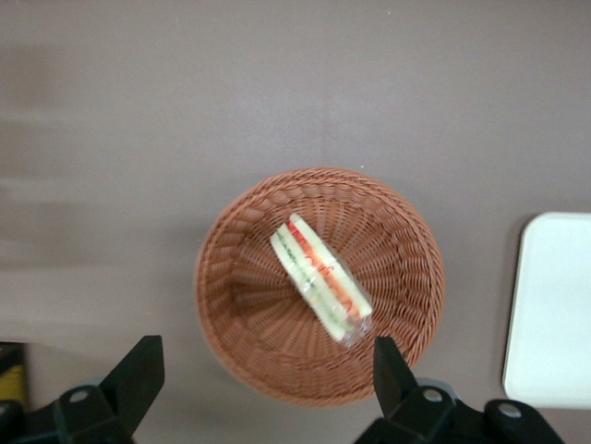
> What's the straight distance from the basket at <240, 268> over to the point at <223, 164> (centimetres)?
13.4 cm.
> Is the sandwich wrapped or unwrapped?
It looks wrapped in clear plastic.
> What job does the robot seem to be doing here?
It seems to be picking up a sandwich from a basket or placing one in it.
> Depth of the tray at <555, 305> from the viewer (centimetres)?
47.4 cm.
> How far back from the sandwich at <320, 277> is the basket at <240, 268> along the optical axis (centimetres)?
8.6 cm.
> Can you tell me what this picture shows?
Seen from above, a packaged sandwich lies in a round brown wicker basket on a grey surface, with a pale flat object at the right and black gripper parts along the bottom edge.
